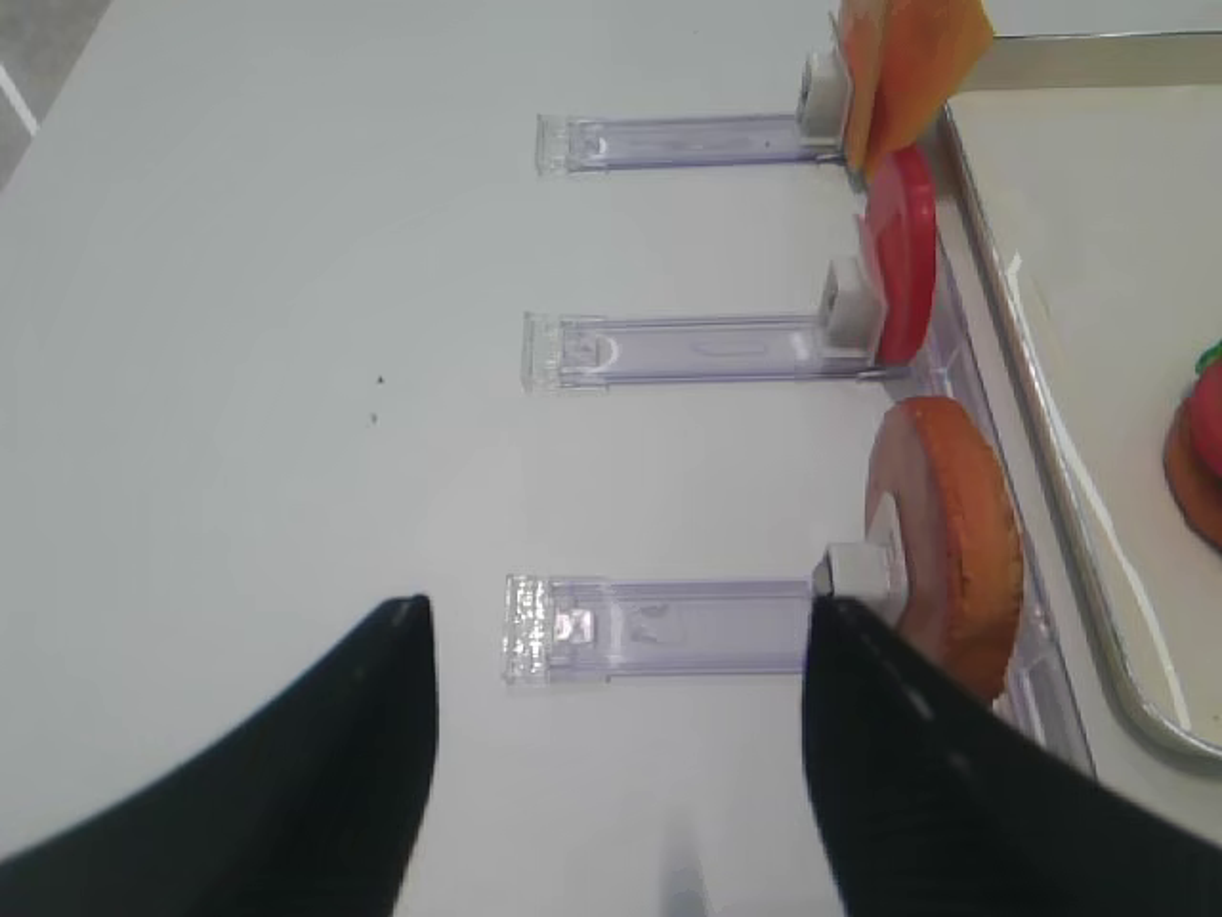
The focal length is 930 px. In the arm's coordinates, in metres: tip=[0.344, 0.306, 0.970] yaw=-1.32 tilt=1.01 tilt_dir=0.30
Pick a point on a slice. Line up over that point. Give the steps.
Slice: pixel (930, 459)
Spot straight below the gripper: (665, 899)
Gap right in the image ≈ 0.080 m
Gap up in the image ≈ 0.094 m
Image right, in the arm's axes = (cos(yaw), sin(yaw)) = (cos(-1.32), sin(-1.32)) = (0.248, -0.969)
Image up, in the arm's axes = (-sin(yaw), cos(yaw)) = (0.969, 0.248)
Move = gap right · image right + gap up · image up = 0.080 · (0.248, -0.969) + 0.094 · (0.969, 0.248) = (0.111, -0.054) m
Goal = tip + move = (0.344, 0.306) + (0.111, -0.054) = (0.455, 0.252) m
Length of the move = √(0.111² + (-0.054)²) = 0.123 m
Lined up before the move (within 0.02 m)? 0.123 ≥ 0.02, so no
